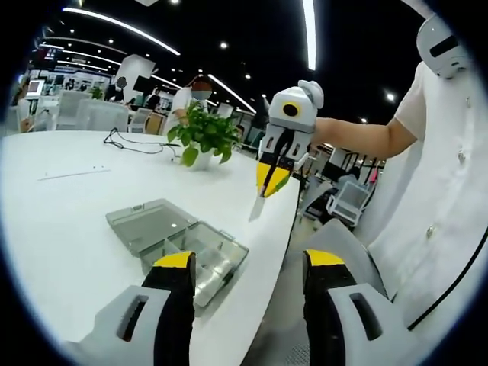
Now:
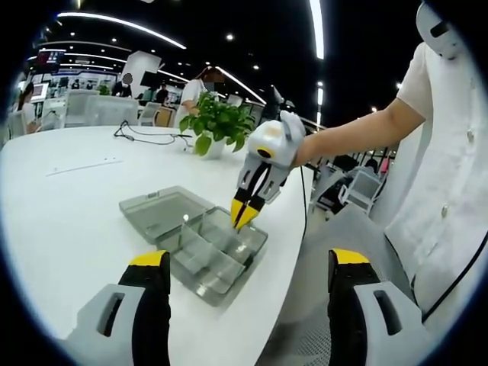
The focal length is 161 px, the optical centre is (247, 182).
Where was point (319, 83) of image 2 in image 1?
hidden
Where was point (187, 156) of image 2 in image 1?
[175, 167]
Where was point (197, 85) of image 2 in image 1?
[188, 93]
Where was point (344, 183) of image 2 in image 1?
[332, 193]
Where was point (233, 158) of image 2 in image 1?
[220, 170]
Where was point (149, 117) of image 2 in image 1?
[140, 123]
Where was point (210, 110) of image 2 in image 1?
[198, 121]
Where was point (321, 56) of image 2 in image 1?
[313, 66]
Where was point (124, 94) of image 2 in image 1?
[117, 99]
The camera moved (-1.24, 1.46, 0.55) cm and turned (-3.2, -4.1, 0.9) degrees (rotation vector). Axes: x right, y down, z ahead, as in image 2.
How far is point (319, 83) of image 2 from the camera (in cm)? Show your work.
In image 1: hidden, so can't triangulate
Depth by eye ≈ 342.2 cm
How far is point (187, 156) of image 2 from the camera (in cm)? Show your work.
In image 1: (175, 167)
Lens distortion: too large to triangulate
Depth by eye ≈ 67.2 cm
